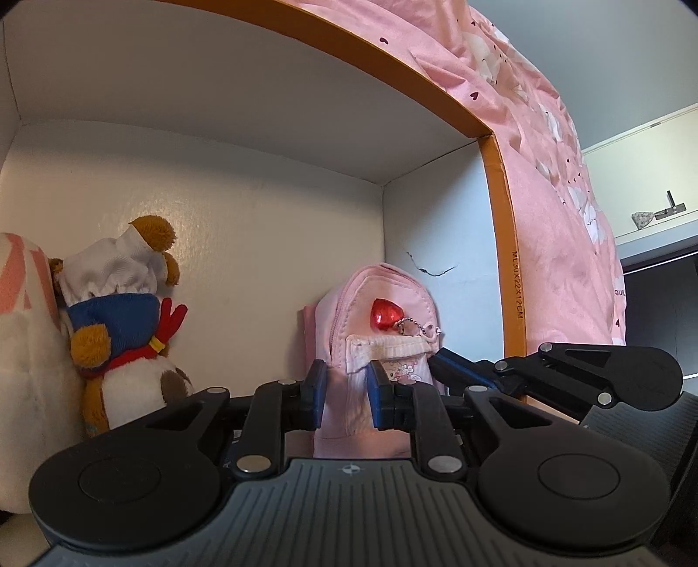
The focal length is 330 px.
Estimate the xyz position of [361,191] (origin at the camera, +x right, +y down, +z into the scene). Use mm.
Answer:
(9, -80, 254)

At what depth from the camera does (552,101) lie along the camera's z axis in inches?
33.70

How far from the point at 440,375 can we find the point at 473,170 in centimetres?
13.5

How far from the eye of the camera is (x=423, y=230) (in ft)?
0.765

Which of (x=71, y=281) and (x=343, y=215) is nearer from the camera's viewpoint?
(x=71, y=281)

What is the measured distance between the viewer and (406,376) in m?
0.183

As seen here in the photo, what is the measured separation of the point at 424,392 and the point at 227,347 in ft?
0.401

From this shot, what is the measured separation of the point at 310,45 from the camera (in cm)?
11.5

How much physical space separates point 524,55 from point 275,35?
2.061 m

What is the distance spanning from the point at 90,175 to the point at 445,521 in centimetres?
21.6

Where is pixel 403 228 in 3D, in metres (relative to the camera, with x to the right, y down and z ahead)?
(0.042, -0.049, 0.249)

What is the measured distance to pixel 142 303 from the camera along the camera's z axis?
0.112 m

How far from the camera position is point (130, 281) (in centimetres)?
11.1

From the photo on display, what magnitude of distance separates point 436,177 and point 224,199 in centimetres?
14.9

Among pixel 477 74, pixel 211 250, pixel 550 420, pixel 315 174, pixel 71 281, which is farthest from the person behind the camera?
pixel 477 74

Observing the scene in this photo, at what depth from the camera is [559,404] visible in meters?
0.129

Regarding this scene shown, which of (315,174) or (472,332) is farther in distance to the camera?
(315,174)

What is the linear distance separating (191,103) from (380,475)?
19.1 centimetres

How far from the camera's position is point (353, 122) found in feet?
0.594

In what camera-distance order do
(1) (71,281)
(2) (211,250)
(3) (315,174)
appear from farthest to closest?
1. (3) (315,174)
2. (2) (211,250)
3. (1) (71,281)

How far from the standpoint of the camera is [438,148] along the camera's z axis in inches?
8.17

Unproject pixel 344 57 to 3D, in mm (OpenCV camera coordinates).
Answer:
(-3, -110, 125)

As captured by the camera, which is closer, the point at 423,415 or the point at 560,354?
the point at 423,415
